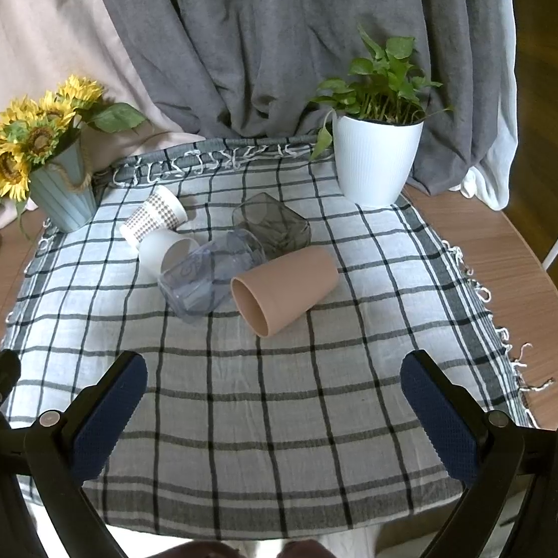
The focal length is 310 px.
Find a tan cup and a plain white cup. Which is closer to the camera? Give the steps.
Tan cup: at (272, 294), depth ≈ 30.7 cm
Plain white cup: at (164, 248), depth ≈ 36.2 cm
Compare the depths: 30.7 < 36.2
Closer to the camera: tan cup
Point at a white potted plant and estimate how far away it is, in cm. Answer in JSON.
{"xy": [378, 110], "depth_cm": 40.8}
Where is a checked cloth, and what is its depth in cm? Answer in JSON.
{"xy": [292, 434], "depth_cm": 27.0}
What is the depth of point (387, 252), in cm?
41.9
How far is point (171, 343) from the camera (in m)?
0.347
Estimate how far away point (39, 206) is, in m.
0.447
